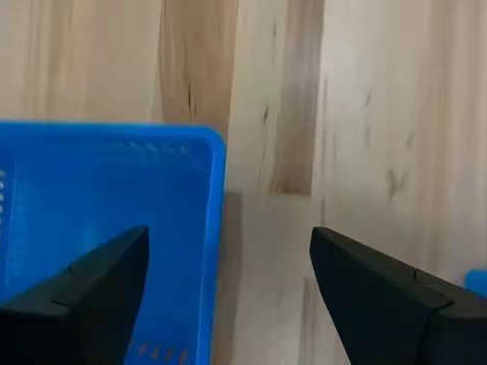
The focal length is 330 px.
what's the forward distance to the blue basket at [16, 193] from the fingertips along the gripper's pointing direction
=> 9.1 cm
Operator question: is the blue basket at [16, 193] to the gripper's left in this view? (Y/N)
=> Y
